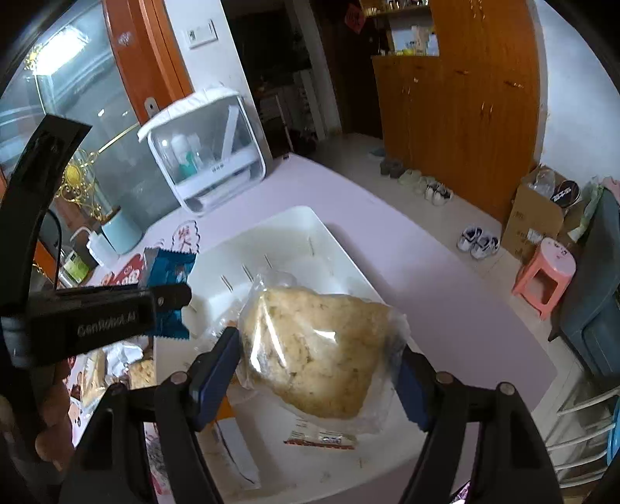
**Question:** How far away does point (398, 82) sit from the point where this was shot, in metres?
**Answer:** 1.338 m or so.

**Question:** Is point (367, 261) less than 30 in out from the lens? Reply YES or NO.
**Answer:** YES

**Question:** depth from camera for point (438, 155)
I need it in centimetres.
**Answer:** It's about 147.3 cm away.

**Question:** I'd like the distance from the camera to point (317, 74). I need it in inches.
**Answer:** Its depth is about 91.2 in.

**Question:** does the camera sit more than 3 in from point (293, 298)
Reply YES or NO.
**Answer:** YES

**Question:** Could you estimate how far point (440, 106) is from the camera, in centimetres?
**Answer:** I'd say 118.4 cm.

